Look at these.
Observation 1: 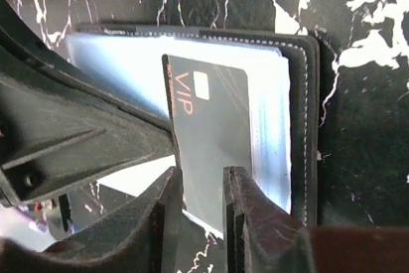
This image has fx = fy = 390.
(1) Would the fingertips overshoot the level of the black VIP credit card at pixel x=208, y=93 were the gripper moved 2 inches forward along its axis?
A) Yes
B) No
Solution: A
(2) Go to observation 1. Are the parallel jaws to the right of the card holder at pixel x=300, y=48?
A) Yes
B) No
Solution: B
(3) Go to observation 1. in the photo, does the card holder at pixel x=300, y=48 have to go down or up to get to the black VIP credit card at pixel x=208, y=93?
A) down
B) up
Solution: A
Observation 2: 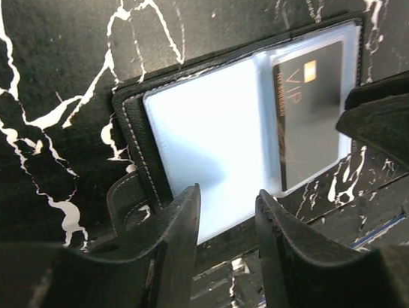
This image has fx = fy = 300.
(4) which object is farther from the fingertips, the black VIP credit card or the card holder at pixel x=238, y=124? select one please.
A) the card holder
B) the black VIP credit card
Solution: B
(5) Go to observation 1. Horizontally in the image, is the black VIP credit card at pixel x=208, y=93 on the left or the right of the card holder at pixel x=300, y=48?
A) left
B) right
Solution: A
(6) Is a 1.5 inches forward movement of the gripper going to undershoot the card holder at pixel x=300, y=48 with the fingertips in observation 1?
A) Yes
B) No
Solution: B
